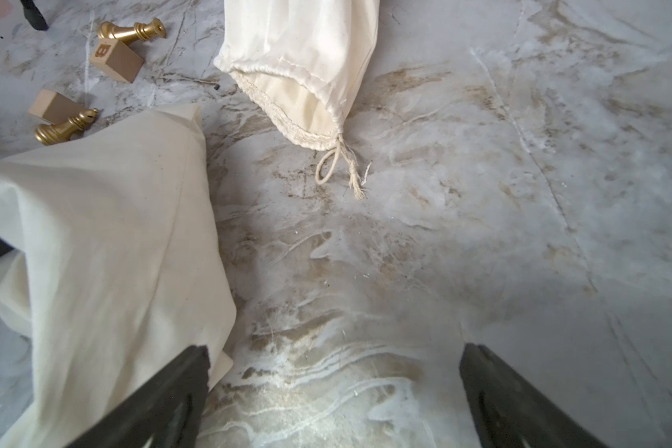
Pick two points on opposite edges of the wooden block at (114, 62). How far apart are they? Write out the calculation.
Physical size ≈ 3.7 cm
Edge pixels: (107, 74), (126, 45)
Size in pixels = √((126 − 107)² + (74 − 45)²) = 35 px
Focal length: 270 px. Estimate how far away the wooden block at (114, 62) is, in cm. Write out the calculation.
Distance from the camera = focal length × physical size ÷ size in pixels = 270 × 3.7 ÷ 35 = 28.5 cm
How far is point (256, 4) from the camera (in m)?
0.200
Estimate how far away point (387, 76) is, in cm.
21.4
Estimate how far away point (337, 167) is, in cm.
20.4
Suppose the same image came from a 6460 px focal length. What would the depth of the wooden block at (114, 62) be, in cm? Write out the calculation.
Distance from the camera = focal length × physical size ÷ size in pixels = 6460 × 3.7 ÷ 35 = 682.9 cm
